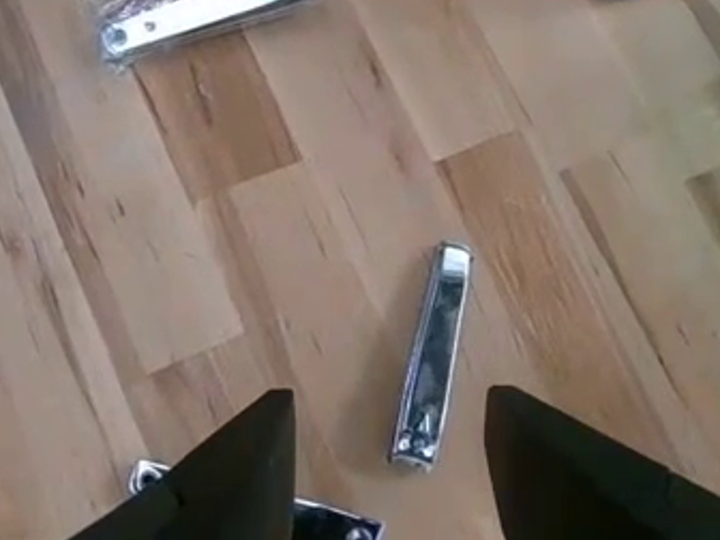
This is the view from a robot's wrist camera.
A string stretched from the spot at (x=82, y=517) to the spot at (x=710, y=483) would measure 212 millimetres.
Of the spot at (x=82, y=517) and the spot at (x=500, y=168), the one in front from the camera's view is the spot at (x=82, y=517).
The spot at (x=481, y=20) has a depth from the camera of 279 millimetres.
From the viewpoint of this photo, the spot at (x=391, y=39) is 270 millimetres away.
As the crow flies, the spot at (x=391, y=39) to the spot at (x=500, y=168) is 65 millimetres.
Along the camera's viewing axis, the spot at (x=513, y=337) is 248 millimetres out.
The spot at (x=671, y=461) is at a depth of 246 millimetres.
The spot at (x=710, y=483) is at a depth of 246 millimetres.
